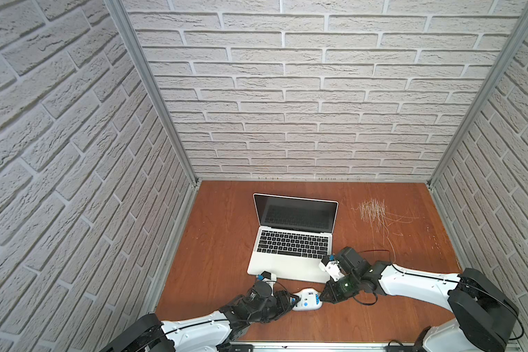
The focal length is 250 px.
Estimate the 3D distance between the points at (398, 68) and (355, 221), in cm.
59.5
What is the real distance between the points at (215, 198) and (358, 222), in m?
0.66
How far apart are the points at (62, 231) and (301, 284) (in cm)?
67.8
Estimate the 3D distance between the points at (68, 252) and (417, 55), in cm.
114.0
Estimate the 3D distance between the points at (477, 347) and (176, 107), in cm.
115.4
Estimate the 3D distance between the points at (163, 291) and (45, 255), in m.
0.42
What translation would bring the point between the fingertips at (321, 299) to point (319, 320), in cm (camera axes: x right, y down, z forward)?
-0.5, 6.9, -0.9
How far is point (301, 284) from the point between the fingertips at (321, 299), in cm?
9.9
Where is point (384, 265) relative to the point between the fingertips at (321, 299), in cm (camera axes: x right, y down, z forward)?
14.8, -15.8, -18.8
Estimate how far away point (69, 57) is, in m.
0.58
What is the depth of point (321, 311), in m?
0.84
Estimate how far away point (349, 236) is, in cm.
104.0
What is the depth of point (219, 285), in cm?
90.6
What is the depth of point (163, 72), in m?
0.88
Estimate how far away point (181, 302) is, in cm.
86.4
